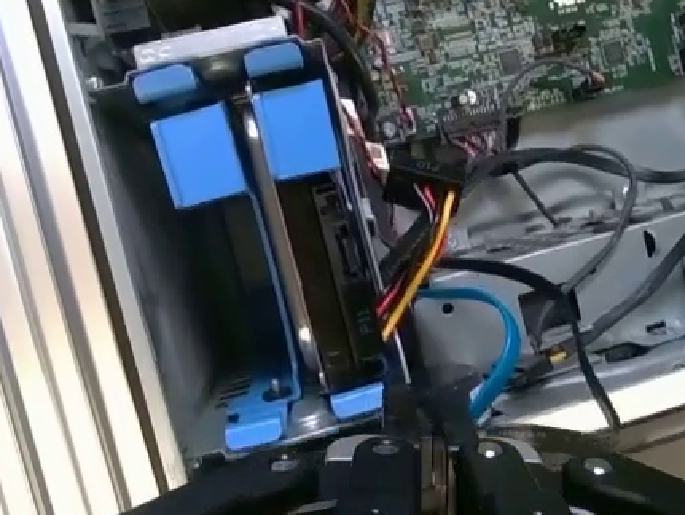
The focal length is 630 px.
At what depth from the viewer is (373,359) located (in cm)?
19.6

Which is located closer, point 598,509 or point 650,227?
point 598,509

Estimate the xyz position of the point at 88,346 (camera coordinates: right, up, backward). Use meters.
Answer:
(-0.135, -0.047, -0.345)

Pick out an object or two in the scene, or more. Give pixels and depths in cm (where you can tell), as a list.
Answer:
- motherboard (567, 16): 32.8 cm
- blue cable (513, 345)

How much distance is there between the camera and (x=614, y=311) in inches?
9.73

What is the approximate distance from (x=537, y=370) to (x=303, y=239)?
0.100 metres

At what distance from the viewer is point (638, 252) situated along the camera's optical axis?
0.254 metres

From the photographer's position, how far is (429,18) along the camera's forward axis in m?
0.324

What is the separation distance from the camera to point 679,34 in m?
0.334

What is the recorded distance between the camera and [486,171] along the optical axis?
326mm

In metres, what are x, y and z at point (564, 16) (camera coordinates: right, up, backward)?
(0.120, 0.130, -0.328)

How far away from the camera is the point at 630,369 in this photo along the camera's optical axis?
0.717 feet

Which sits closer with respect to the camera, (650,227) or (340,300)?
(340,300)

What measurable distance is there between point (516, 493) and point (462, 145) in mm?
246

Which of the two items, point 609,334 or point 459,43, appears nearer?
point 609,334

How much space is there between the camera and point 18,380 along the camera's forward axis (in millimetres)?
344

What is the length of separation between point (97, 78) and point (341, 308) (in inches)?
3.99

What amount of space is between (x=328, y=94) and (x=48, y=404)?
9.90 inches
